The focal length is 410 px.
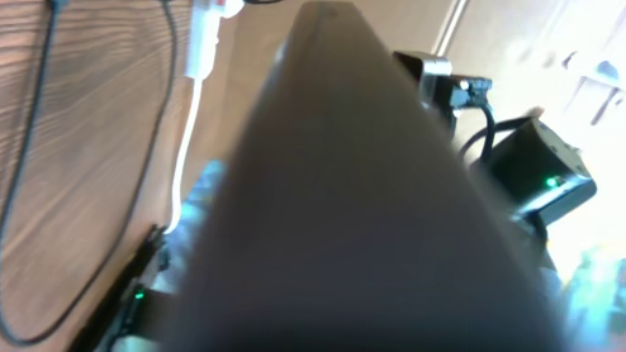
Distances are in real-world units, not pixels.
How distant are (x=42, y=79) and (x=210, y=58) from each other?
14.70 inches

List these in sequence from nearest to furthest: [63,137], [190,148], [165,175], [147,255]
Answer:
[63,137] < [147,255] < [165,175] < [190,148]

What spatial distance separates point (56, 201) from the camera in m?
0.318

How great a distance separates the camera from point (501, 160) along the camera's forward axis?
12.40 inches

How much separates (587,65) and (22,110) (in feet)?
3.336

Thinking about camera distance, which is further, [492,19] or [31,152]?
[492,19]

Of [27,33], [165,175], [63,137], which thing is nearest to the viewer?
[27,33]

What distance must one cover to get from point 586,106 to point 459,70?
29.6 cm

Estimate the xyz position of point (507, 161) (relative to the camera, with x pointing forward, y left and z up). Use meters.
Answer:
(0.312, -0.144, 0.011)

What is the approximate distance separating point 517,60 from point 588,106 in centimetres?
20.0

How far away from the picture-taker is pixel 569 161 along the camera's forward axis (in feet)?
0.995

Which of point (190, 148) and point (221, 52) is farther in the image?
point (221, 52)

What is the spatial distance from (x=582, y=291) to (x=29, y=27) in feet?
4.481

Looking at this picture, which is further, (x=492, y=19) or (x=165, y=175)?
(x=492, y=19)

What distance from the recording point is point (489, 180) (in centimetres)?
31.7

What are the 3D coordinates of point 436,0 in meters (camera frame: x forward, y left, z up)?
(0.854, -0.250, 0.357)

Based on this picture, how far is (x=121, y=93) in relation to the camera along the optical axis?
382 mm

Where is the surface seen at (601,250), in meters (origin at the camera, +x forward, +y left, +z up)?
(1.096, -0.751, -0.194)

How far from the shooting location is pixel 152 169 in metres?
0.548

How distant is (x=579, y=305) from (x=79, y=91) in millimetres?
1352

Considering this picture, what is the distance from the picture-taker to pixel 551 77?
0.909 metres

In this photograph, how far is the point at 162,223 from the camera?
0.685 m

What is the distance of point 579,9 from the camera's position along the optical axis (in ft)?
2.785
